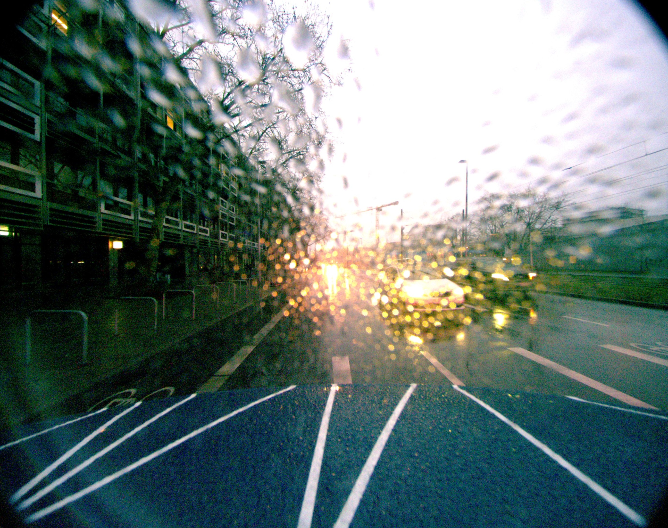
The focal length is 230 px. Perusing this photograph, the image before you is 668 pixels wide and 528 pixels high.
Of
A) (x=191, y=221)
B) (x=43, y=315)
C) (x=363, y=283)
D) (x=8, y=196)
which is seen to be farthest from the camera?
(x=191, y=221)

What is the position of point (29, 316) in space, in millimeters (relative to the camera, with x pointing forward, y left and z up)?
(7355, 9593, -1550)

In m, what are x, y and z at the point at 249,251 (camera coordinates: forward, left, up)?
(42.08, 15.32, 2.67)

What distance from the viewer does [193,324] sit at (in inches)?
264

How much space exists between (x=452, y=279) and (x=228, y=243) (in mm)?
29318

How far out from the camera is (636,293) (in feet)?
31.4

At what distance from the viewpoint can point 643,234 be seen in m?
31.2

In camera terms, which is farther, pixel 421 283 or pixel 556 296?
pixel 556 296

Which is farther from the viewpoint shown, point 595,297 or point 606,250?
point 606,250

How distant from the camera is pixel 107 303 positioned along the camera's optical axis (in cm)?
957

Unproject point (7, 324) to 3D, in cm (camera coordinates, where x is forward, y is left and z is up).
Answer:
(638, 892, -158)

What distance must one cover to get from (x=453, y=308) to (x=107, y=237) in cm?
1955

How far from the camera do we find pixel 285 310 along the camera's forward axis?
8696 millimetres

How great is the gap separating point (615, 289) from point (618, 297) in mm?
3235

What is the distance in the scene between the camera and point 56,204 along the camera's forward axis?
11.9 meters

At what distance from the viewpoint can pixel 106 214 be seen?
1341 cm

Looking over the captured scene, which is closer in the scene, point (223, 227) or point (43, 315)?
point (43, 315)

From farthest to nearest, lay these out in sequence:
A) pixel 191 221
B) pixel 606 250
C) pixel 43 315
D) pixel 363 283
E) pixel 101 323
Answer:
pixel 606 250
pixel 191 221
pixel 363 283
pixel 43 315
pixel 101 323

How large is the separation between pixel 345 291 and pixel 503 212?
56.4 metres

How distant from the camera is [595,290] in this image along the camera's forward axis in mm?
10735

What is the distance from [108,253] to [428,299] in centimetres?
1931

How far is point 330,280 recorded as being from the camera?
75.0ft

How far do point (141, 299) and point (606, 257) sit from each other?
183 ft
